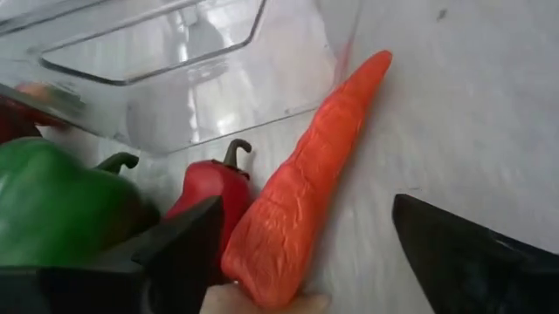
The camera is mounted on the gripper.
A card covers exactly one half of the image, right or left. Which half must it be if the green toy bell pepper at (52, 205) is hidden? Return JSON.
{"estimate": "left"}
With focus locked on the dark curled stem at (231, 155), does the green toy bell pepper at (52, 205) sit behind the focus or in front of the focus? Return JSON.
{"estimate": "in front of the focus"}
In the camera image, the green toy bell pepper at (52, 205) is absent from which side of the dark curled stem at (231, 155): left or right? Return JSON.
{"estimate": "right"}
